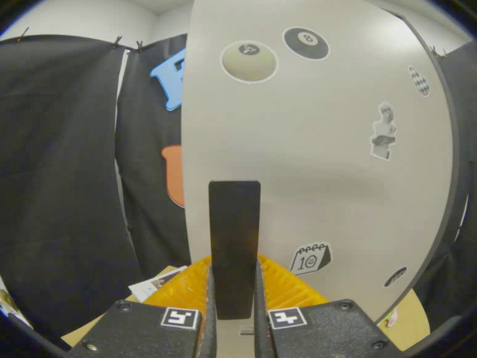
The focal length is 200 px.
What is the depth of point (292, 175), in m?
0.156
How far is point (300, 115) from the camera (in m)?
0.148
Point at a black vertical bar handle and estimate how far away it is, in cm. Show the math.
Location: (233, 266)
Opposite edges: (211, 250), (257, 250)
Apparent size = 257 - 211 = 46 px
Real size ≈ 3.0 cm
Distance from the camera = focal length × real size / apparent size = 200 × 3.0 / 46 = 13.0 cm
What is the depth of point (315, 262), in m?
0.162
